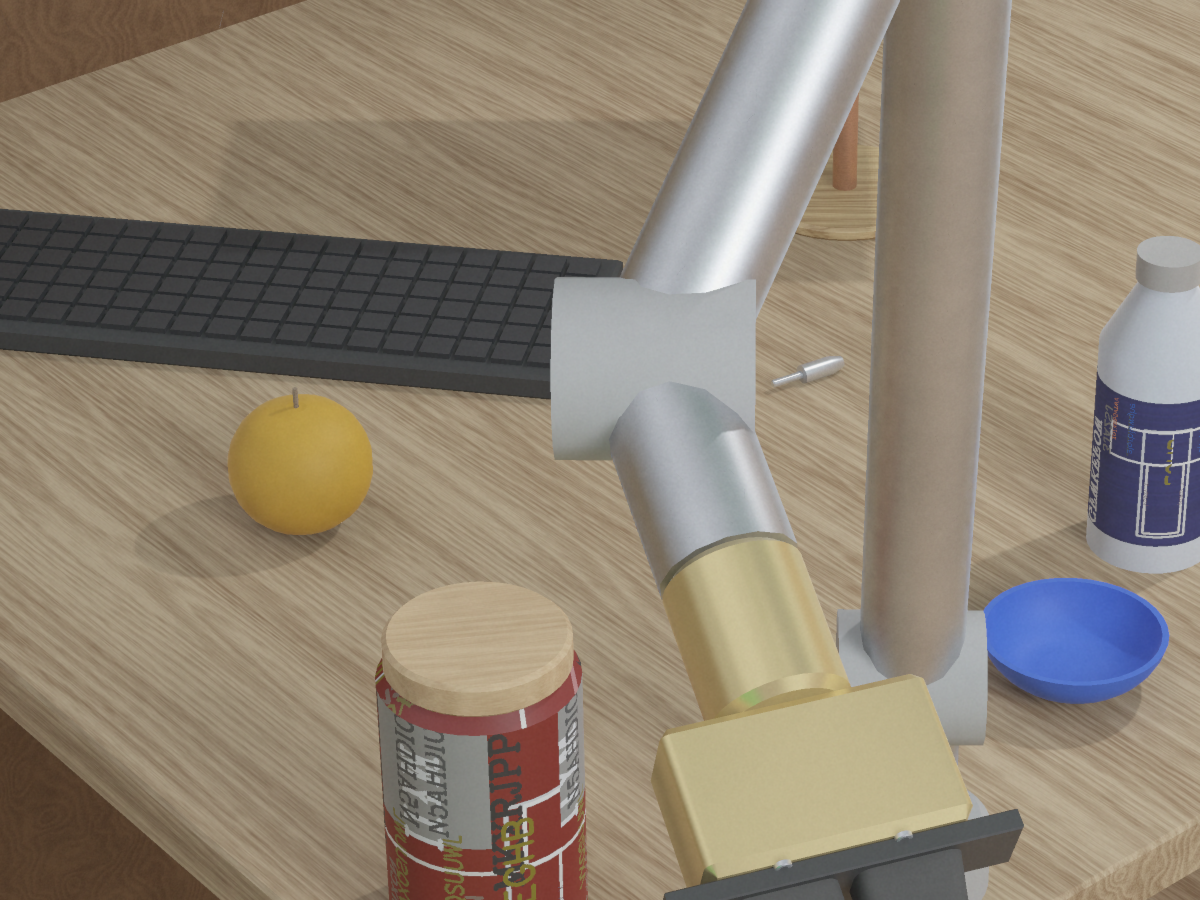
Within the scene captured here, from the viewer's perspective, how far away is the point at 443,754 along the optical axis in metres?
1.35

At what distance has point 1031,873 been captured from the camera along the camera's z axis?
145.4 centimetres

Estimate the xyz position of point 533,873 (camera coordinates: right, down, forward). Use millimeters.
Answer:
(-26, 167, 1382)

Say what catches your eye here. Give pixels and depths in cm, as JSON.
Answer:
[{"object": "plug", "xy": [812, 370], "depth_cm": 179.1}, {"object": "bottle", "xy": [1149, 417], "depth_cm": 159.8}]

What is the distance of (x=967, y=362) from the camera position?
1.25 m

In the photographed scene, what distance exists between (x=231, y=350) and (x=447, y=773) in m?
0.51

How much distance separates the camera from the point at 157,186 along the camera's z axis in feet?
6.54

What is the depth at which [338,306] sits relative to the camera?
183.8cm

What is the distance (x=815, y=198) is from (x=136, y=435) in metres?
0.42

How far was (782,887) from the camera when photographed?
922 mm

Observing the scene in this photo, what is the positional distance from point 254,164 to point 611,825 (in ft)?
2.14

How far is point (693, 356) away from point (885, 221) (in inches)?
9.22

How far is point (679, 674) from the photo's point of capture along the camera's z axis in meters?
1.58

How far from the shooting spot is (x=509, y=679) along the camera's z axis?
1337mm

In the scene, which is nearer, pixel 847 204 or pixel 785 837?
pixel 785 837

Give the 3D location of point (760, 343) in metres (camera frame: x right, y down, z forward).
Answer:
(0.084, -0.056, 1.831)

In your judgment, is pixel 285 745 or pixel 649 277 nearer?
pixel 649 277

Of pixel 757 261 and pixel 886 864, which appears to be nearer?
pixel 886 864
